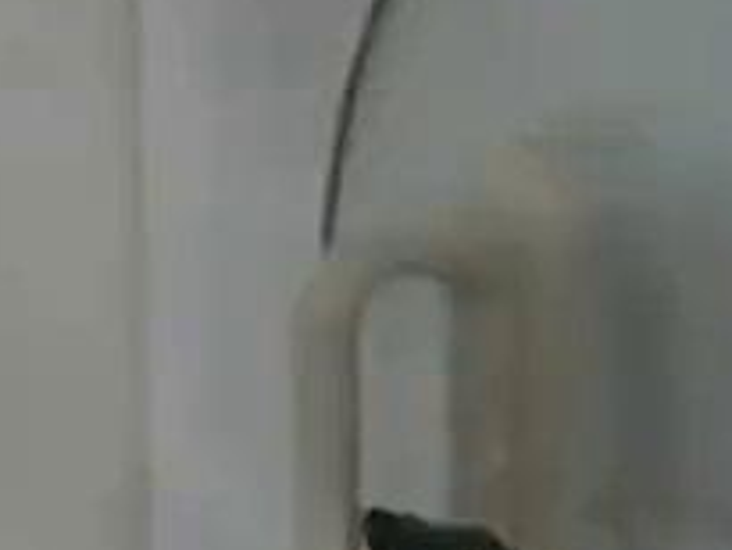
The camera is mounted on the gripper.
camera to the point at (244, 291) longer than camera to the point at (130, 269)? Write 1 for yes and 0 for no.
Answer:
0
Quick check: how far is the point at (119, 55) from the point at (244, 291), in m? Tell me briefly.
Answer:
About 0.185 metres, straight-line.
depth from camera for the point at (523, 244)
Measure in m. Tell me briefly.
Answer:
Roughly 0.229 metres from the viewpoint.
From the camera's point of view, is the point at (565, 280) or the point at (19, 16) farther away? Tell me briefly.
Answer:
Probably the point at (19, 16).
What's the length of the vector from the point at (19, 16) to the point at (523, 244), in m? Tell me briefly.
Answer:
Just about 0.402 metres.
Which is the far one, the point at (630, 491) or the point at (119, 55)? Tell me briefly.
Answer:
Farther: the point at (119, 55)
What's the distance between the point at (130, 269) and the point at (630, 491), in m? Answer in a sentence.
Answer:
I get 0.379 metres.
